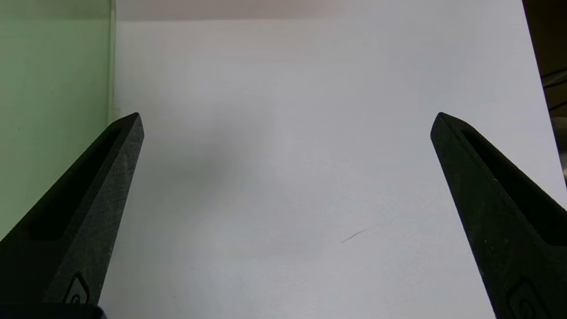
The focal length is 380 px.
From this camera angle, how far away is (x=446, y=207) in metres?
0.349

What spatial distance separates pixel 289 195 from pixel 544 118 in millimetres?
264

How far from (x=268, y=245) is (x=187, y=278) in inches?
2.75

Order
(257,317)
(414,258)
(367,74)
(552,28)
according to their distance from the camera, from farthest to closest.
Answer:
(552,28), (367,74), (414,258), (257,317)

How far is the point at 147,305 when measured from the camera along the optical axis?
0.294m

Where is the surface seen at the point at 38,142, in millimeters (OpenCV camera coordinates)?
(-208, -15, 304)

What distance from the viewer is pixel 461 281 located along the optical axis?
0.337 metres

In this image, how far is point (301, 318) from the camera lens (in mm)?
311

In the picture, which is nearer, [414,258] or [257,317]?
[257,317]

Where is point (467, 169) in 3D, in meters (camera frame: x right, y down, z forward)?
(0.047, 0.003, 0.101)

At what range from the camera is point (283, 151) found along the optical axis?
33.6cm

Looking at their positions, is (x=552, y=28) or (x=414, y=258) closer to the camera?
(x=414, y=258)

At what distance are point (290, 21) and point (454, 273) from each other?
27.1 centimetres

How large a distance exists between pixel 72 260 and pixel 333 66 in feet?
1.062

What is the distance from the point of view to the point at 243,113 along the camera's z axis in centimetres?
33.8

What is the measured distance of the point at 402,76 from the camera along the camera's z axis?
1.214ft

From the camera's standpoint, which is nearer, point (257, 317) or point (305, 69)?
point (257, 317)

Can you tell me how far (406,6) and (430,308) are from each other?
0.285 metres

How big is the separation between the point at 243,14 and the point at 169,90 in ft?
0.341

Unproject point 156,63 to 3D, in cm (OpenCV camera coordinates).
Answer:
(-11.7, -8.8, 33.5)

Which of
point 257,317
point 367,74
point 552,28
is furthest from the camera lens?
point 552,28

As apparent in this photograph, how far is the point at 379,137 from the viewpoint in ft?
1.158

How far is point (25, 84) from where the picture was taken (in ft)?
1.021
